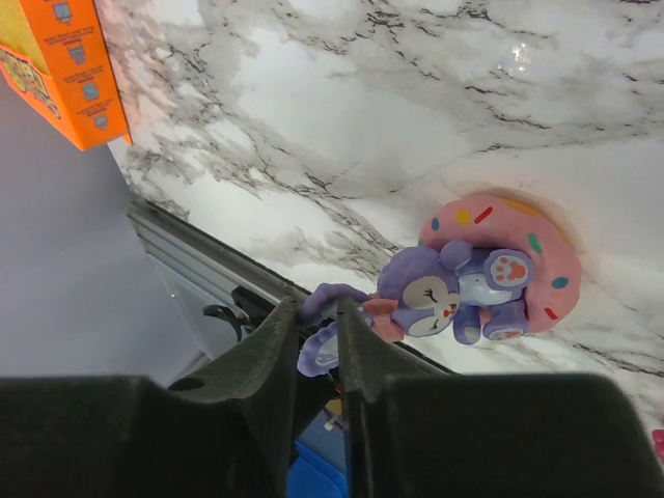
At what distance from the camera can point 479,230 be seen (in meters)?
0.140

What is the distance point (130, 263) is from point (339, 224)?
0.371 metres

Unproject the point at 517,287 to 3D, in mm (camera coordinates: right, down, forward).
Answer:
(60, 12, 134)

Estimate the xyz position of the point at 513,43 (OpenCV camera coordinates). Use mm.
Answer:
(53, -62, 119)

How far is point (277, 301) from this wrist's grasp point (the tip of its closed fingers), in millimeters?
201

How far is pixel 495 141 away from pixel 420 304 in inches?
2.46

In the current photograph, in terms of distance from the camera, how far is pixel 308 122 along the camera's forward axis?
195 mm

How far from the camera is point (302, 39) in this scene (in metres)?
0.168

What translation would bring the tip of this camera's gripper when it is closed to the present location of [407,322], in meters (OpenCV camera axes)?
(0.033, 0.006, 0.001)

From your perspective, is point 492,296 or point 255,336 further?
point 492,296

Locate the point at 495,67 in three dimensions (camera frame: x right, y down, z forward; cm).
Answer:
(5.0, -5.7, 12.7)

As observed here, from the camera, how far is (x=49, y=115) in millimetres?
315

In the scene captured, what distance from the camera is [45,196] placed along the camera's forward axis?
393 mm

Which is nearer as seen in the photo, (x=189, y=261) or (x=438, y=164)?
(x=438, y=164)

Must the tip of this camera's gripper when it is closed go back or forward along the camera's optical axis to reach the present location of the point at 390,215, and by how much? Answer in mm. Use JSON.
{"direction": "forward", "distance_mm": 47}

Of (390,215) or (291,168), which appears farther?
(291,168)

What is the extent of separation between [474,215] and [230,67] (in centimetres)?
14.6

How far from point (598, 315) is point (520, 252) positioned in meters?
0.053

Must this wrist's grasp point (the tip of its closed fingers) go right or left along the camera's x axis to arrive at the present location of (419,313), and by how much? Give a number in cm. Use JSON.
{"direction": "right", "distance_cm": 3.7}

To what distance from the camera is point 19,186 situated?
0.373m

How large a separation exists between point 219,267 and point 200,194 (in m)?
0.094

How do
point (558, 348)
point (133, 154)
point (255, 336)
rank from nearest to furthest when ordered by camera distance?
1. point (255, 336)
2. point (558, 348)
3. point (133, 154)

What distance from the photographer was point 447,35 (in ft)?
0.426

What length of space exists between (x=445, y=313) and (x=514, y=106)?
7.3 cm

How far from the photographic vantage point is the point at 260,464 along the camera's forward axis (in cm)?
6.8

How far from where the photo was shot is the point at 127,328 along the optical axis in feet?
1.720

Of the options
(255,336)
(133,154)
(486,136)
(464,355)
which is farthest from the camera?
(133,154)
